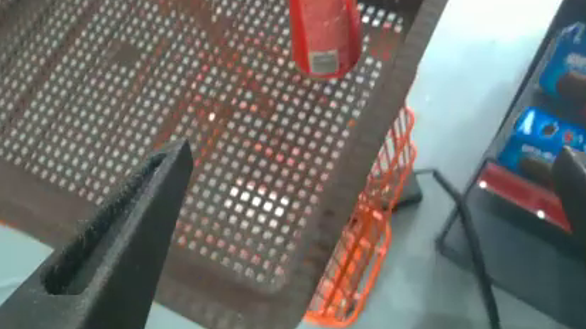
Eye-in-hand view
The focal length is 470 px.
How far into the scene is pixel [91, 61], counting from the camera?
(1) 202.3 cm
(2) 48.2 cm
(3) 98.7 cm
(2)
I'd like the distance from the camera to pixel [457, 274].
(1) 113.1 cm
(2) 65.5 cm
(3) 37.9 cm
(1)
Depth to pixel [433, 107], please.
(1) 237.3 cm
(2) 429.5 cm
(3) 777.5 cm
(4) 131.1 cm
(4)
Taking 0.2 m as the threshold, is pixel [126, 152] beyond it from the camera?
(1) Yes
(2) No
(1)
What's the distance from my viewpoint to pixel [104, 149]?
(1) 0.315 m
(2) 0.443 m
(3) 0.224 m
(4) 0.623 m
(2)
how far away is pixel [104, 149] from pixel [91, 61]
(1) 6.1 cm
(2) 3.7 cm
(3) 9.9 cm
(3)
